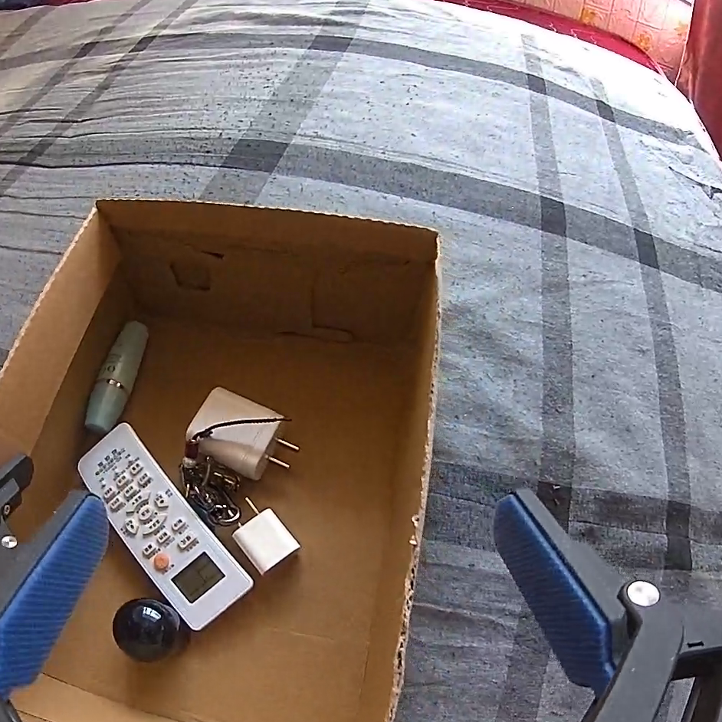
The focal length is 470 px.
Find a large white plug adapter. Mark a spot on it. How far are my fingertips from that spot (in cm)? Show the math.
Where the fingertips would meet: at (308, 487), depth ≈ 12.9 cm
Large white plug adapter: at (242, 447), depth ≈ 27.3 cm
Ahead = object depth - fingertip depth = 27.3 - 12.9 = 14.4 cm
Right of the fingertips ≈ -3.8 cm
Down from the fingertips ≈ 1.6 cm
Total distance = √(ahead² + right² + down²) = √(14.4² + (-3.8)² + 1.6²) = 15.0 cm
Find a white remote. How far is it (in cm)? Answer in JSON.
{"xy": [199, 578], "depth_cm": 24.2}
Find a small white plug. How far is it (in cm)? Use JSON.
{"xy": [264, 536], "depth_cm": 24.8}
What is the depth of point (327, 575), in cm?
26.0
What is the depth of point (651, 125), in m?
0.51
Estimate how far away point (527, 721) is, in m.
0.20
